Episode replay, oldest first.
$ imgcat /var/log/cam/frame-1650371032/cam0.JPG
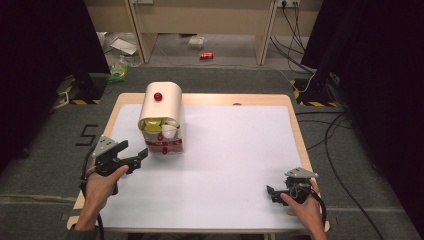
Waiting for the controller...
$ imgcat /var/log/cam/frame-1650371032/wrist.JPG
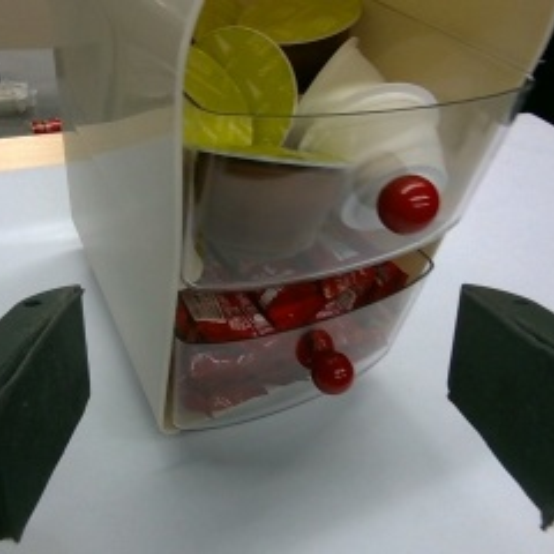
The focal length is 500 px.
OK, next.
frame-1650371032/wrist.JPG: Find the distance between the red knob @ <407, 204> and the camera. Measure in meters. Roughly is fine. 0.14
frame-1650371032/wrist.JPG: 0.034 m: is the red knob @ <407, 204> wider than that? no
